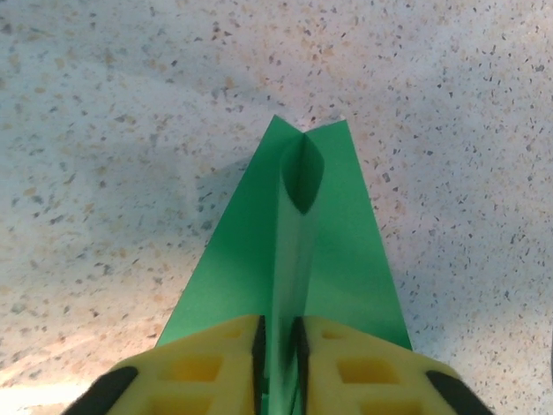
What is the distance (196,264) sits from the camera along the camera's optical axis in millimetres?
128

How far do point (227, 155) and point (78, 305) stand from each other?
0.07m

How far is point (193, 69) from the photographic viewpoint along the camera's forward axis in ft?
0.40

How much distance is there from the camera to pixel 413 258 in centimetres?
16.8

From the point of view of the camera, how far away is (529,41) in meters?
0.18

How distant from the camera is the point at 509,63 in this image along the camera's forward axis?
0.18 meters

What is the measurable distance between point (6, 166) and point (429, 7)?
0.18 metres

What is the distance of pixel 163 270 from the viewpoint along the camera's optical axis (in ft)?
0.41

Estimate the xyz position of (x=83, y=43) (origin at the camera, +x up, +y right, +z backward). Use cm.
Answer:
(5.2, -6.1, -10.8)

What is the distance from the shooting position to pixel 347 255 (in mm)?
148

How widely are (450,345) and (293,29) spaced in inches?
6.90

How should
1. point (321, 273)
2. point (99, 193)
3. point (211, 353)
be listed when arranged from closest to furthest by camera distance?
point (211, 353) < point (99, 193) < point (321, 273)

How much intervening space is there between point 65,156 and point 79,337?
6.1 centimetres

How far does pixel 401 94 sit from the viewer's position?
0.511 feet

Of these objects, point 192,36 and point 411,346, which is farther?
point 411,346

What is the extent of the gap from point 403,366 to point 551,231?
0.20 m

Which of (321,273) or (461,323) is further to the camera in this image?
(461,323)

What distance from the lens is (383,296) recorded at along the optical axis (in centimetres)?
15.8

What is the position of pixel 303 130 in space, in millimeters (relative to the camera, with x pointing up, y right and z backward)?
(31, 11, -139)

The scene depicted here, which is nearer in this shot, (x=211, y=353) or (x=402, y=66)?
(x=211, y=353)

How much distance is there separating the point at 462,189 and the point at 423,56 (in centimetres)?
6.9

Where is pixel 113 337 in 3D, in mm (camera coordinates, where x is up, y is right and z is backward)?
(-45, -57, -119)

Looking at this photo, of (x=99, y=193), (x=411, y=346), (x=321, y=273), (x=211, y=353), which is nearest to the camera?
(x=211, y=353)
